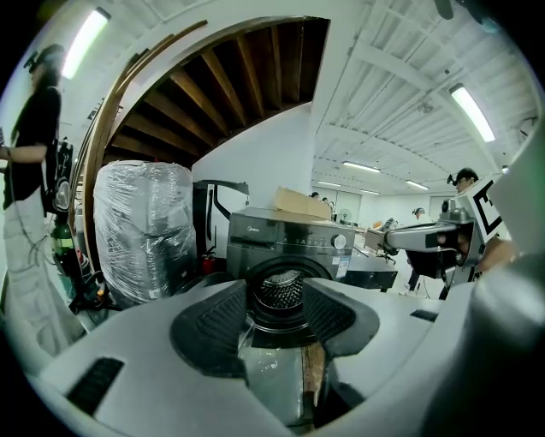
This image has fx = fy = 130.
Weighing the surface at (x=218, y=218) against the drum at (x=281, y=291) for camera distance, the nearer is the drum at (x=281, y=291).
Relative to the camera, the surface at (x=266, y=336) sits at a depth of 1.9 feet.
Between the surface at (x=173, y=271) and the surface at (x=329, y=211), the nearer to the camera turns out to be the surface at (x=173, y=271).
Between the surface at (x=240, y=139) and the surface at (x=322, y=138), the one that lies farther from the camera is the surface at (x=322, y=138).
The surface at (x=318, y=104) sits 4.4 feet from the camera.
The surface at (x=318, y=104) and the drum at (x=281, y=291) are 7.3 feet apart.
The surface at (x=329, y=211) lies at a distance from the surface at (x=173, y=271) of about 4.5 feet.
